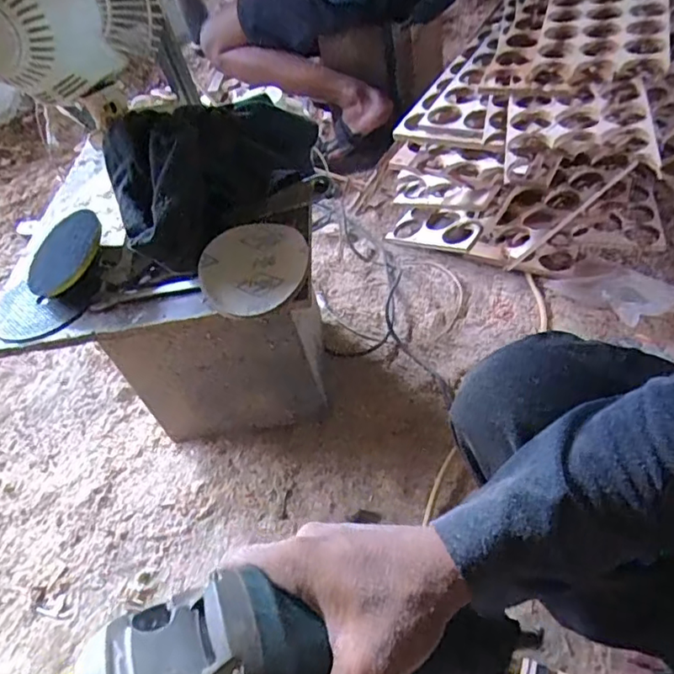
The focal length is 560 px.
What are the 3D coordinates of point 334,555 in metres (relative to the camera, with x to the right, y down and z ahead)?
(-0.001, 0.112, 0.296)

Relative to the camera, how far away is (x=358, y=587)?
0.283 metres

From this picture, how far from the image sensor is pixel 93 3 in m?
0.500

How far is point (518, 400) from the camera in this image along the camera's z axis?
0.378 meters

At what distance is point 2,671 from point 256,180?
0.594 meters

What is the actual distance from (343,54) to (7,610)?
1082mm

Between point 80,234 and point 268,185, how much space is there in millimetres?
186

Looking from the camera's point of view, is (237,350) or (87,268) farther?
(237,350)

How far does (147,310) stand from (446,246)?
1.843 ft

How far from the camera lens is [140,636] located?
26.2 cm

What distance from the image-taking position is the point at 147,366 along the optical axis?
678 mm

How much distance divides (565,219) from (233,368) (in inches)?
22.25

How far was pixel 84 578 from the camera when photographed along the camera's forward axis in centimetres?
68.9

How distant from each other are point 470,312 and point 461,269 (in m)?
0.102

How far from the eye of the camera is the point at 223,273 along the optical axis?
500mm

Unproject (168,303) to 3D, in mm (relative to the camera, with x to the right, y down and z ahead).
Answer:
(-153, -31, 519)

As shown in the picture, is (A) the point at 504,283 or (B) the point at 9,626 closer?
(B) the point at 9,626

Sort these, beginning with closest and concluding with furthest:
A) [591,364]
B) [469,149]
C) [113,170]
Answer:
[591,364] → [113,170] → [469,149]

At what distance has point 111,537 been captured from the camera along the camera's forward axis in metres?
0.713

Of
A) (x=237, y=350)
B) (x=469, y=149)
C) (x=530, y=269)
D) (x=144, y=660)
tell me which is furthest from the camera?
(x=530, y=269)

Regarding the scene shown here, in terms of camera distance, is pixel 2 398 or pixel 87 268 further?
pixel 2 398

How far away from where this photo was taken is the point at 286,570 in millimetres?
293

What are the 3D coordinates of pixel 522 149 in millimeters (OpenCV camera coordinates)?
(266, -270, 790)
